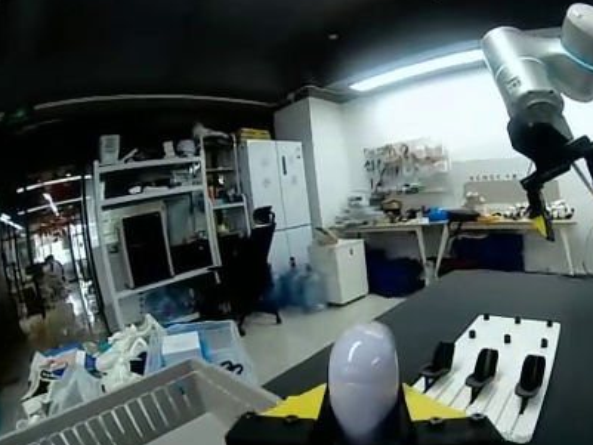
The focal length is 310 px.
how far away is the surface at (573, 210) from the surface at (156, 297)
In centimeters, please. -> Approximately 409.1 cm.
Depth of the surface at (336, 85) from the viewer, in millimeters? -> I'd estimate 3794 mm.
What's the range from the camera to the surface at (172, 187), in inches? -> About 124.3 in.
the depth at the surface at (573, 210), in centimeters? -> Around 199.4 cm.
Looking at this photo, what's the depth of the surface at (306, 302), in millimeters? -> I'd estimate 2963 mm.
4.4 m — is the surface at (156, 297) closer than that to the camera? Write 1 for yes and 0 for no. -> 1
